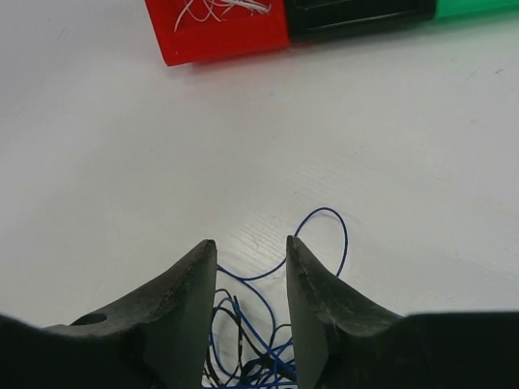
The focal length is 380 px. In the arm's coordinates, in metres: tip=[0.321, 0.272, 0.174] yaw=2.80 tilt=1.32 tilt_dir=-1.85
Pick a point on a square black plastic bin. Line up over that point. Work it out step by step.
Square black plastic bin: pixel (330, 11)
Where the gripper would land: (307, 306)
Offset right in the picture ≈ 0.041 m
Offset up in the picture ≈ 0.229 m
Picture right, in the arm's axes = (cos(yaw), sin(yaw)) = (cos(2.80), sin(2.80)) = (-0.942, 0.335)
Picture up, in the arm's axes = (-sin(yaw), cos(yaw)) = (-0.335, -0.942)
Move = offset right × picture right + offset up × picture up = 0.041 × (-0.942, 0.335) + 0.229 × (-0.335, -0.942) = (-0.115, -0.202) m
Goal = tip + move = (0.321, 0.272) + (-0.115, -0.202) = (0.206, 0.070) m
Length of the move = √((-0.115)² + (-0.202)²) = 0.232 m
Lined up to begin with (within 0.02 m)? 0.232 ≥ 0.02, so no
